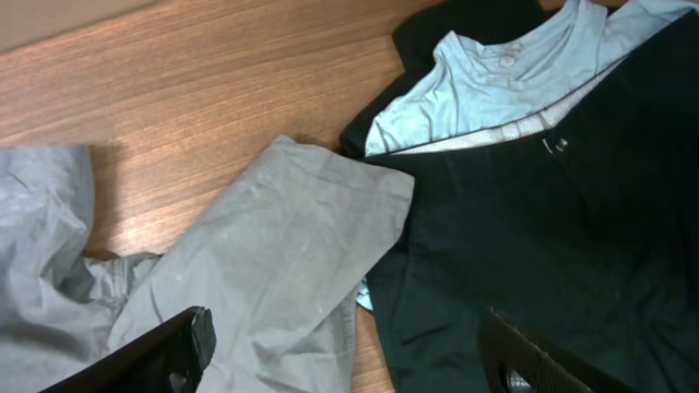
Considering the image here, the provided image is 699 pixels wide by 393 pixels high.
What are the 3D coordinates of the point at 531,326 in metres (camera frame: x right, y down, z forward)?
(0.196, 0.139, 0.372)

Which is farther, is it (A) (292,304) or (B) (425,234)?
(B) (425,234)

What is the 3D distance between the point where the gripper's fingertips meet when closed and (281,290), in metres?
0.259

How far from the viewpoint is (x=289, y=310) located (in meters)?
0.336

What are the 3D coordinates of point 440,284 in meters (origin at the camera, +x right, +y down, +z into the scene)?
(0.099, 0.093, 0.369)

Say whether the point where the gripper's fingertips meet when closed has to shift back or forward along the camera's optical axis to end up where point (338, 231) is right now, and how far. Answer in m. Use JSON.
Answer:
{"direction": "forward", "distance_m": 0.255}

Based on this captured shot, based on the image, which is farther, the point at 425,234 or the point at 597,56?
the point at 597,56

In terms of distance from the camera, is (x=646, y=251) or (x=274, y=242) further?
(x=646, y=251)

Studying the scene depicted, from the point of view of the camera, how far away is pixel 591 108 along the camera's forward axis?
0.405 m

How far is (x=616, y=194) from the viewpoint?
15.43 inches

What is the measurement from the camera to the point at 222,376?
1.103ft

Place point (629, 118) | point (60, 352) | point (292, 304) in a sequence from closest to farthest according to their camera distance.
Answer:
point (292, 304)
point (60, 352)
point (629, 118)

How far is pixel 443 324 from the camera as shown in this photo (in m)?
0.366

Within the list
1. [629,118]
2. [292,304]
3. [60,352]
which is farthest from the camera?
[629,118]

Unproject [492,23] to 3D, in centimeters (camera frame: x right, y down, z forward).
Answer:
(17.3, -20.3, 41.6)

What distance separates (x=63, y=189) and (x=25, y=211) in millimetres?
49

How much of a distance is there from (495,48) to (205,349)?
43.9cm

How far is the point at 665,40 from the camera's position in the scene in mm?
414

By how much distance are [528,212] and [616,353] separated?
174 mm

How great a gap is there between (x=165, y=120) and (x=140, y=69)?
2.70 inches

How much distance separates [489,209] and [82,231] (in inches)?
17.34

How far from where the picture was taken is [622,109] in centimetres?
40.4

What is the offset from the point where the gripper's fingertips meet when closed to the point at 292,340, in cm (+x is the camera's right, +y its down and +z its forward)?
(-5.0, 10.1, 23.8)

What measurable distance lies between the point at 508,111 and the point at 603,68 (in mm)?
135

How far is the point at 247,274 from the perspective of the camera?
1.123 feet

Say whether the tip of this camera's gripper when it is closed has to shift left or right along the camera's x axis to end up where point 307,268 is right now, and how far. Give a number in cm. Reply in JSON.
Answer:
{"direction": "left", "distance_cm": 3.7}

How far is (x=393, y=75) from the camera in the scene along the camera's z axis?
0.413 m
